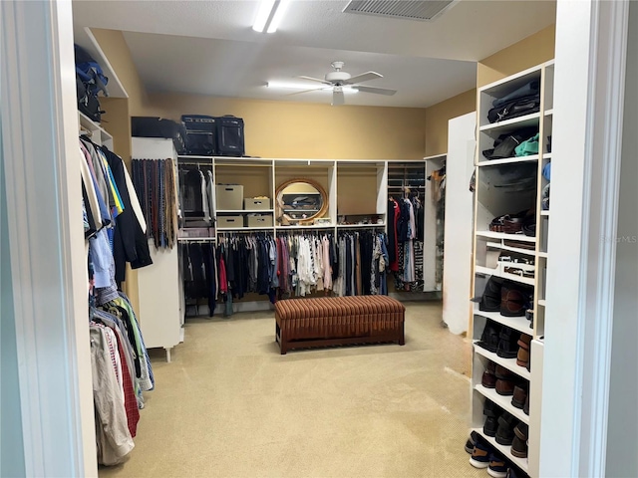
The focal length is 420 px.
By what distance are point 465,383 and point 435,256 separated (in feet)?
8.43

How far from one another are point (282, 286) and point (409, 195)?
2.24m

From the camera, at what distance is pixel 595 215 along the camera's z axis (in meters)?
0.94

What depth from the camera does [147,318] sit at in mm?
3838

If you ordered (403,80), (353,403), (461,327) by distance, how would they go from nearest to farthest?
(353,403)
(461,327)
(403,80)

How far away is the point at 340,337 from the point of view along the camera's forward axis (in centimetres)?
427

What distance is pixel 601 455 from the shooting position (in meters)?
0.98

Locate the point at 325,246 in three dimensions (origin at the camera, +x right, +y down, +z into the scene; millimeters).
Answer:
(87, 100, 5570)

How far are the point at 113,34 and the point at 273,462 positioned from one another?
10.8 feet

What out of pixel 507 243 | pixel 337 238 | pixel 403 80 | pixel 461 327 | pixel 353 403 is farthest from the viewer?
pixel 337 238

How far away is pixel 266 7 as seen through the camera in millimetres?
2221

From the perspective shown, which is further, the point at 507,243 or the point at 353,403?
the point at 353,403

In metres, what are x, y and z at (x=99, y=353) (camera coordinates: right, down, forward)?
(-1.16, 0.60, 2.20)

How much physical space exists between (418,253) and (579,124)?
16.6 feet

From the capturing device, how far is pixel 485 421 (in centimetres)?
245

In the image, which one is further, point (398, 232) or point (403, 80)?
point (398, 232)

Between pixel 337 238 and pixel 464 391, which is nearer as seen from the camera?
pixel 464 391

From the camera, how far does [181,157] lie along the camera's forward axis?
5078 mm

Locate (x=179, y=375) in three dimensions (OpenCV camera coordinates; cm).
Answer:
(-121, 119, 361)

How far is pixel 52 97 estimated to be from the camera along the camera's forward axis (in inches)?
30.5

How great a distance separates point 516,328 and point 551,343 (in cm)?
126

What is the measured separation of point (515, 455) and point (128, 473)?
211cm

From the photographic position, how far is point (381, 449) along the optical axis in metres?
2.53
